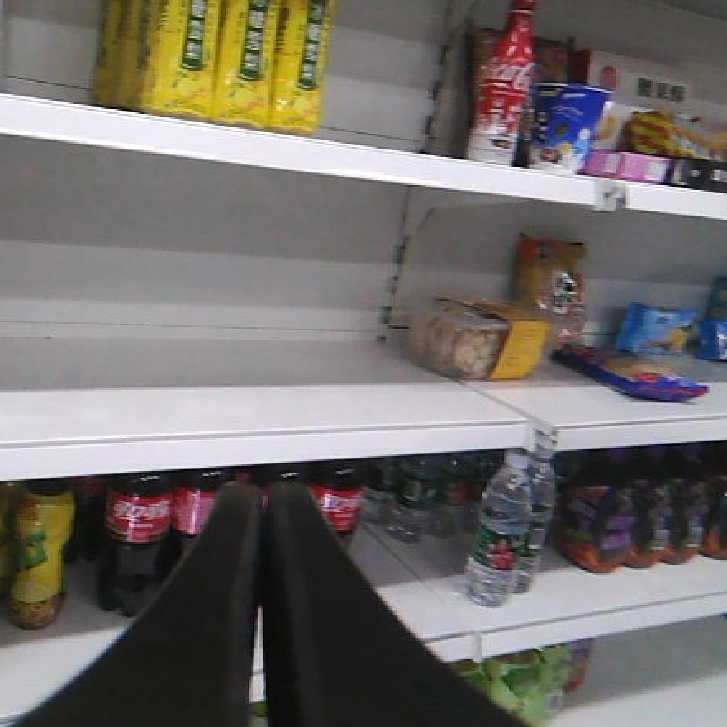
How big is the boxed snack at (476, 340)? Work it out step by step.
Real size ≈ 18.4 cm
Edge pixels: (408, 337), (544, 343)
Apparent size = √((544 - 408)² + (343 - 337)²) = 136 px
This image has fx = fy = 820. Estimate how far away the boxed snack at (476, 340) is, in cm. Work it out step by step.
Distance = focal length × real size / apparent size = 820 × 18.4 / 136 = 110.9 cm
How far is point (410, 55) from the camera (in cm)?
113.9
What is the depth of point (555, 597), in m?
1.185
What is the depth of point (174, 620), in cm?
8.0
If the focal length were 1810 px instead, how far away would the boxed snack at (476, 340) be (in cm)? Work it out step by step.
Distance = focal length × real size / apparent size = 1810 × 18.4 / 136 = 244.9 cm
